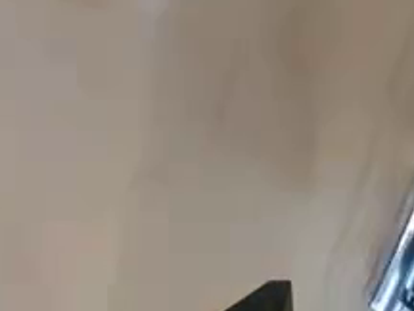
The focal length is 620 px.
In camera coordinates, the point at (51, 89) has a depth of 6 inches.
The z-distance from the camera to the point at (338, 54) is 5 inches.
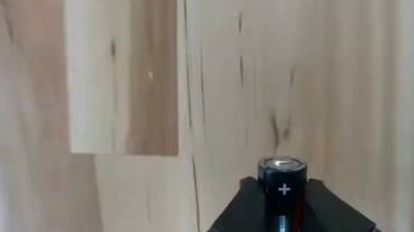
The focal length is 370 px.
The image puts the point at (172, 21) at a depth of 6 inches.
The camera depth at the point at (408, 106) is 5 inches.
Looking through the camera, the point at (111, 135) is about 6 inches away.
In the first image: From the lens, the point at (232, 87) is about 5 inches away.
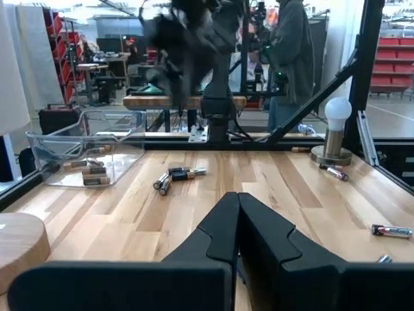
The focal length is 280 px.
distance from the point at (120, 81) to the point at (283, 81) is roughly 146 inches
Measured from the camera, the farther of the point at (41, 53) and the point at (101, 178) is the point at (41, 53).
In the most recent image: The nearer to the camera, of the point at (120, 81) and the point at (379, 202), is the point at (379, 202).
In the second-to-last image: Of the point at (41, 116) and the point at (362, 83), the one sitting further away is the point at (41, 116).
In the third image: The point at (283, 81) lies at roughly 73 inches from the camera.
